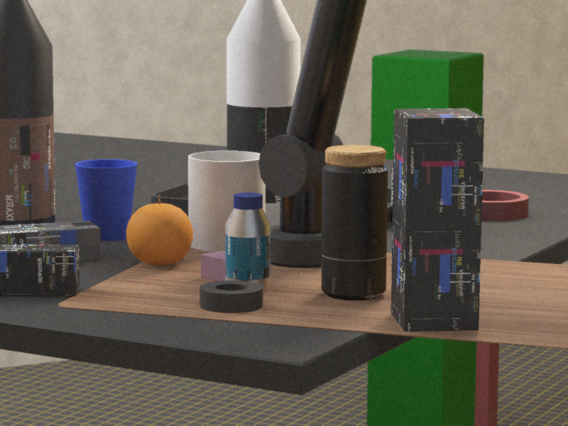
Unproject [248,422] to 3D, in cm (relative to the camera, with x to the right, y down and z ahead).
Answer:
(-8.5, 50.7, 440.6)

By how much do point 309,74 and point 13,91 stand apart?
0.335 metres

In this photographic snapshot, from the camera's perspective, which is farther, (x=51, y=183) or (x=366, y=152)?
(x=51, y=183)

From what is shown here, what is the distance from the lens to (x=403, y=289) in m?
1.697

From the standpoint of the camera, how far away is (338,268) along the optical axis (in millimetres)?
1821

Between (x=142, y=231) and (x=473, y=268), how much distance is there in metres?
0.425

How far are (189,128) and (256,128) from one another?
289.6cm

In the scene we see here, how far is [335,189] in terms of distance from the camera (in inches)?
71.22

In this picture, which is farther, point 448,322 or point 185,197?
point 185,197

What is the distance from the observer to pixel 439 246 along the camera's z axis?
66.46 inches

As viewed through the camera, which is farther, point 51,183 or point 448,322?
point 51,183

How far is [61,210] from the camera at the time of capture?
2.341m

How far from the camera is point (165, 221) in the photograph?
1962 millimetres

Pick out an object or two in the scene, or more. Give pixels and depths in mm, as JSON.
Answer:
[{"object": "bottle", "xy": [248, 241], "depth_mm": 1843}, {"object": "box", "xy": [437, 219], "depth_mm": 1683}]

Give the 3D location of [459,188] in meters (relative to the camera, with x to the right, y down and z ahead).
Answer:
(0.162, -0.023, 1.681)

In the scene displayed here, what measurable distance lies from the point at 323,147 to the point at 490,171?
761 millimetres

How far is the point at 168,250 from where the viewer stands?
1.965 metres

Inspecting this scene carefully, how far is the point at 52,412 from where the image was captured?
4473 millimetres
